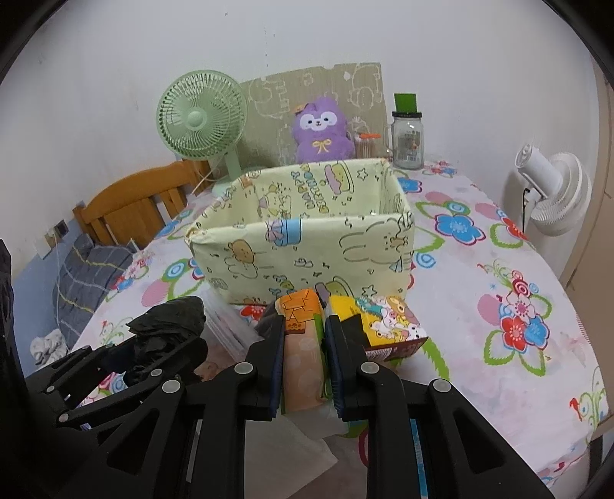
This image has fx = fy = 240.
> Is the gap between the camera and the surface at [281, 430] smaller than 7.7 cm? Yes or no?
No
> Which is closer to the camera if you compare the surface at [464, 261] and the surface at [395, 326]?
surface at [395, 326]
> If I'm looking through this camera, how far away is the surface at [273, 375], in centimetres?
7.5
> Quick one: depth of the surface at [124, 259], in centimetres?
76.7
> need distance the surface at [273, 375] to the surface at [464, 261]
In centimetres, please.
26.0
